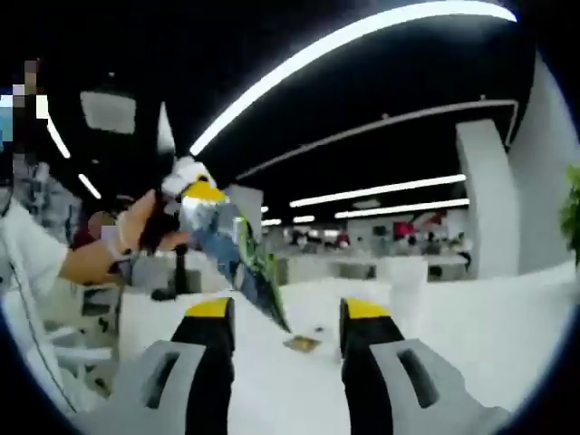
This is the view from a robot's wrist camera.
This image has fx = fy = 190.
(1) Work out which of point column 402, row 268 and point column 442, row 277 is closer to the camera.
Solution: point column 402, row 268
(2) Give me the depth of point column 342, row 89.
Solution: 2.06 m
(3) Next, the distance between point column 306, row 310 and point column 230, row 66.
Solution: 2.56 m
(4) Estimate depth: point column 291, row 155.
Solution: 3.65 m
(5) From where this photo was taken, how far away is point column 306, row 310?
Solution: 0.57 m
